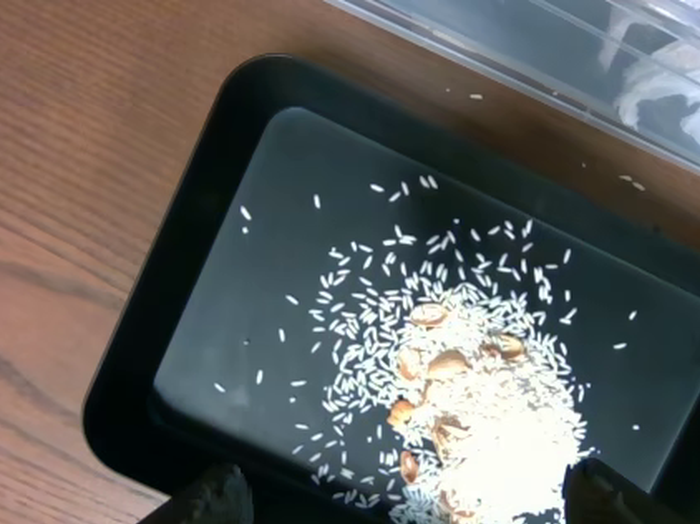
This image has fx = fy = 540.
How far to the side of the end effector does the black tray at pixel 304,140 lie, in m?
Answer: left: 0.046 m
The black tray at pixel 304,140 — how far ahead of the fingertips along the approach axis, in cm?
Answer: 18.9 cm
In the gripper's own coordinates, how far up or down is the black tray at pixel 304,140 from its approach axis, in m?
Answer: up: 0.028 m
